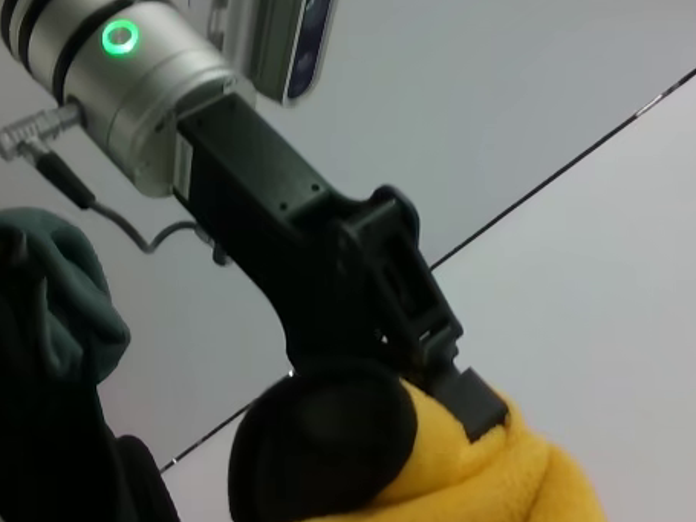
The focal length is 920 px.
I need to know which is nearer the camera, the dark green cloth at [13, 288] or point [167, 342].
the dark green cloth at [13, 288]

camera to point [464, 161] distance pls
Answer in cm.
89.0 cm

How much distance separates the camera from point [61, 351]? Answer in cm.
51.6 cm

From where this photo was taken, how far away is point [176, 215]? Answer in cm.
75.0 cm

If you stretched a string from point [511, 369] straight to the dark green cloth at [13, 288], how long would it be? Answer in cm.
43.9 cm

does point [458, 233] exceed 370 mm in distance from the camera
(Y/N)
Y

